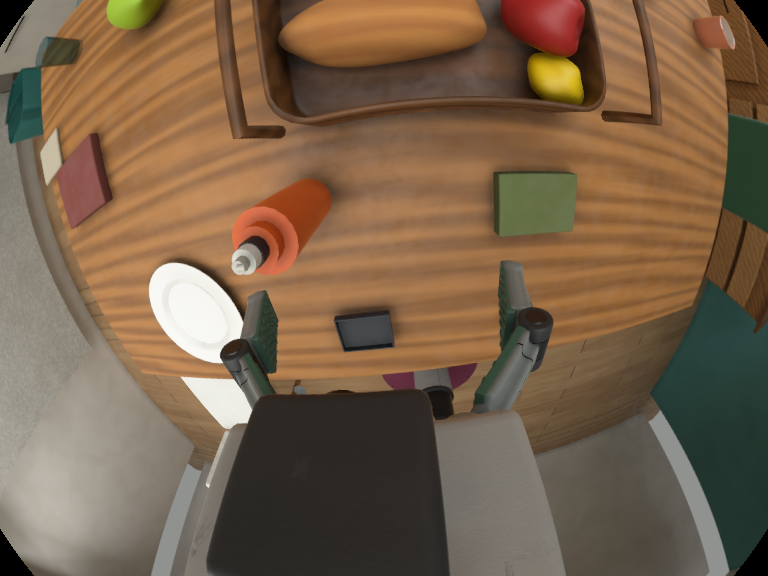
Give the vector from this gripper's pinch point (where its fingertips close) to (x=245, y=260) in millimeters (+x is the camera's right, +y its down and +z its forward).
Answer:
(-104, -23, 30)

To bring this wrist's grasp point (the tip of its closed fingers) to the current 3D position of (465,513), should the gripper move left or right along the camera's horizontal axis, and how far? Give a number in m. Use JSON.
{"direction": "right", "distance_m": 0.016}

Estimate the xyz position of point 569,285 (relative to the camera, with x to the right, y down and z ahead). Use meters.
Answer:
(0.362, -0.005, 0.448)

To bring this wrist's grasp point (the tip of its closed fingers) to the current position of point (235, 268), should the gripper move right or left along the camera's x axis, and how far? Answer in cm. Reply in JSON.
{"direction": "left", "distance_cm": 11.1}

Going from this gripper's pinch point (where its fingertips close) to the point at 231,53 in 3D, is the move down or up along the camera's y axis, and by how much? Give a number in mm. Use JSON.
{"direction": "up", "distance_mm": 185}

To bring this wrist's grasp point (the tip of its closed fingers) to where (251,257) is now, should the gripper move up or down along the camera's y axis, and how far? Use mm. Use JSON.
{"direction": "up", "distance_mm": 26}

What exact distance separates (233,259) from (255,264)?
2.0 cm

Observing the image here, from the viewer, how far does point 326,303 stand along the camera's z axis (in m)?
0.471

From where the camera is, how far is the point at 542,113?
29.8cm

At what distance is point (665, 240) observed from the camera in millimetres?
384

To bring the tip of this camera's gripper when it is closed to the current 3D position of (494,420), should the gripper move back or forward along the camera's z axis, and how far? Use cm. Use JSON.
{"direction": "back", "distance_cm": 10.5}

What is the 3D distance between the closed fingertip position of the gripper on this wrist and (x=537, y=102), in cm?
28.1

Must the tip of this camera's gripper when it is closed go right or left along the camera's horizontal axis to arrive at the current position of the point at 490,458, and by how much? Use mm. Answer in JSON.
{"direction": "right", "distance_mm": 23}

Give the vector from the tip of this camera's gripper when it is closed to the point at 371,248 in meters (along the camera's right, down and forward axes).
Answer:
(-0.018, -0.063, 0.259)

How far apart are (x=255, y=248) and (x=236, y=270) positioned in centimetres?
2.4

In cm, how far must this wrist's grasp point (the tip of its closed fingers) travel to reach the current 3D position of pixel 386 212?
25.6

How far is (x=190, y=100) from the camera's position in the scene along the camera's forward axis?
0.280 meters

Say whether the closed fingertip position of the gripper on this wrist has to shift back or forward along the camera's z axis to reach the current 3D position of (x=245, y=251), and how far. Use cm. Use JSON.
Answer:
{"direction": "forward", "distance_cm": 3.1}

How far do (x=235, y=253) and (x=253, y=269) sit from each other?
0.019 meters

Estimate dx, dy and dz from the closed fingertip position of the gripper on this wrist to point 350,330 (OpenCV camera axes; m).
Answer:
(-0.059, 0.074, 0.325)
